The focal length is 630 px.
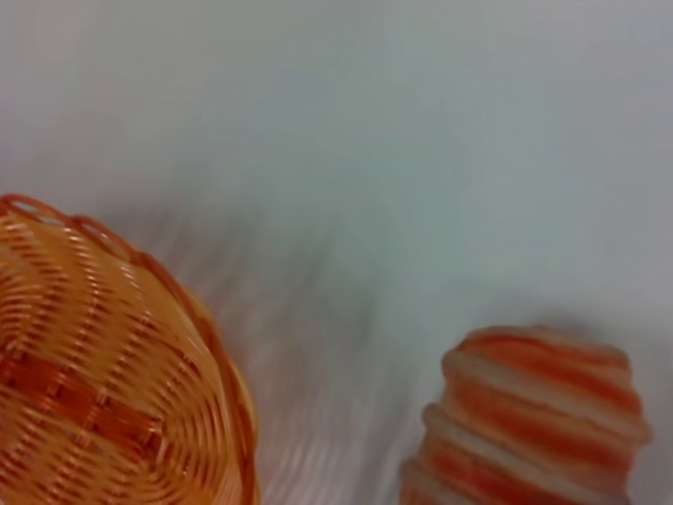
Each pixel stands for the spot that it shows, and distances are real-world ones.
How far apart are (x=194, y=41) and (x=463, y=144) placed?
0.14 meters

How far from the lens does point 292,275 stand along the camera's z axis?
10.95 inches

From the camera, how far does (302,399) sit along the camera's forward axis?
10.49 inches

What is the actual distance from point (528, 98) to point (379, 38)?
72 mm

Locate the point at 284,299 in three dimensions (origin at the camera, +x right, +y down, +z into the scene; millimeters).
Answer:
(-26, 20, 277)

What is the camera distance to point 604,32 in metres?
0.25

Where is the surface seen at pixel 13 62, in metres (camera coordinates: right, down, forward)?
(-0.175, -0.101, 0.340)

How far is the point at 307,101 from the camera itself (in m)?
0.29

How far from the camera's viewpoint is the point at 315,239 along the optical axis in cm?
27.7

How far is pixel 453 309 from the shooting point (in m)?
0.25

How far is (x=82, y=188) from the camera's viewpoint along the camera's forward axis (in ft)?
1.03

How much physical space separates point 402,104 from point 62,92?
17.8 cm

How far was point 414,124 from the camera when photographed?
272mm

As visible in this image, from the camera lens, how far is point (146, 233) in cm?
30.3

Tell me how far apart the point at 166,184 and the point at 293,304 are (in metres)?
0.09

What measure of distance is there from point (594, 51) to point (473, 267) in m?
0.10

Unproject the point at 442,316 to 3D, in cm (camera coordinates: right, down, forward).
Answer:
(3.9, 2.5, 25.5)

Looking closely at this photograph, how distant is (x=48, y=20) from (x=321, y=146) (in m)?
0.17
